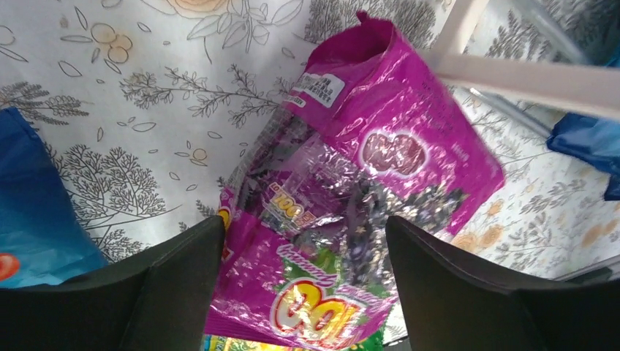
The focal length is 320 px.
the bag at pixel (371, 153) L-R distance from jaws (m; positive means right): 0.028
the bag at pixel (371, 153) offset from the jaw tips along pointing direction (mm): 16
